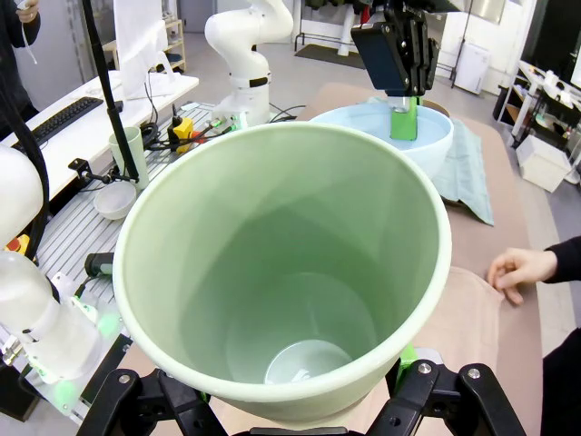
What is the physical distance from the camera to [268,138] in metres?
0.107

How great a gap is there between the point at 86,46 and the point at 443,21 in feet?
12.667

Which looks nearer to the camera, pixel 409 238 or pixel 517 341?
pixel 409 238

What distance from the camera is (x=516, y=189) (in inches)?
27.10

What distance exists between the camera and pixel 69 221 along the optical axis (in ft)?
2.367

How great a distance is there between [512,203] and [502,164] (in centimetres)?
17.1

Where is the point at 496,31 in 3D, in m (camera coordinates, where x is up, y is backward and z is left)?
(2.351, -2.943, -2.427)

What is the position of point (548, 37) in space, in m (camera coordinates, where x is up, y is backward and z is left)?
(2.258, -2.600, -3.040)

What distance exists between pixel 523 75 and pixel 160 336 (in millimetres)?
3848

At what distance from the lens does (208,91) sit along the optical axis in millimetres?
2901

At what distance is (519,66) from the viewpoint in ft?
8.243

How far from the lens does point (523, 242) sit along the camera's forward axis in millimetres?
565

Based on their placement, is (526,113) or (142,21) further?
(526,113)

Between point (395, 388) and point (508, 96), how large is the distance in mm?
3698

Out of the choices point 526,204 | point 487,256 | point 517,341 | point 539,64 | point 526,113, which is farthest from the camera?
point 539,64

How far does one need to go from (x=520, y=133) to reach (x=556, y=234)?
1.114m

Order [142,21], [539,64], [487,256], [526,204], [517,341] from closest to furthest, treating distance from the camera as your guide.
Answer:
[517,341], [487,256], [142,21], [526,204], [539,64]

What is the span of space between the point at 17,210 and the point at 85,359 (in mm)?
317

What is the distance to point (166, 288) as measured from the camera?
3.88 inches

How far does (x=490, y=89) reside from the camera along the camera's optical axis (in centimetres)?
349.8

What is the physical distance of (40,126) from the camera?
91.0 centimetres

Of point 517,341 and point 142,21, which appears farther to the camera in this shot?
point 142,21

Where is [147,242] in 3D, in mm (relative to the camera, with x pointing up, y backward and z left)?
(-5, -92, 44)
